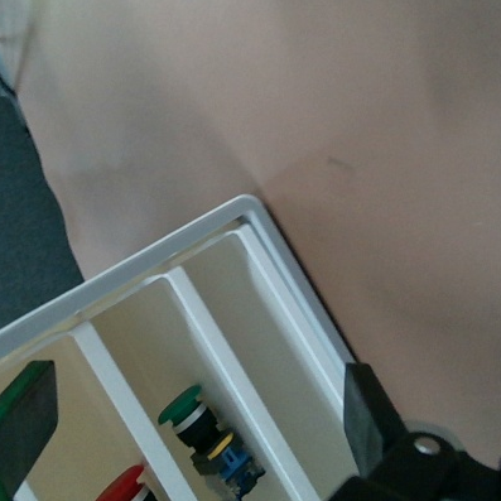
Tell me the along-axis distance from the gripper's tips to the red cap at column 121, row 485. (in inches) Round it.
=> 5 in in the pointing direction.
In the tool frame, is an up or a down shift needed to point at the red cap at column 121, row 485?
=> It's down.
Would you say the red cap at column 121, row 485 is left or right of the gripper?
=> Going by the photo, left.
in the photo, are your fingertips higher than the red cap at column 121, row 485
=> Yes.
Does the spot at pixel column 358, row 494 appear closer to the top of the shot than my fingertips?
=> No.
